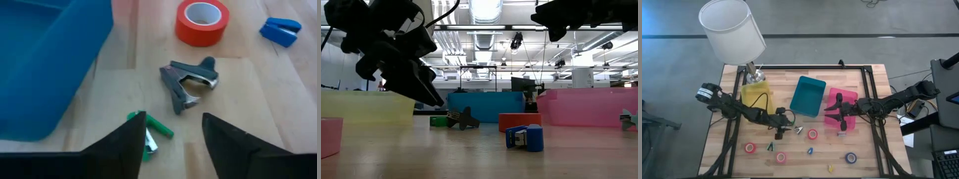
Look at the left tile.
Question: What's the camera's distance to the blue stapler at column 281, row 30 in cm?
Answer: The camera is 18.5 cm from the blue stapler at column 281, row 30.

Question: Along the approach direction, how far must the gripper still advance to reach the red tape roll at column 202, row 17 in cm?
Answer: That'd be 12.4 cm.

Question: Is the red tape roll at column 202, row 17 positioned to the left or right of the gripper in this frame?
Answer: Right, I think.

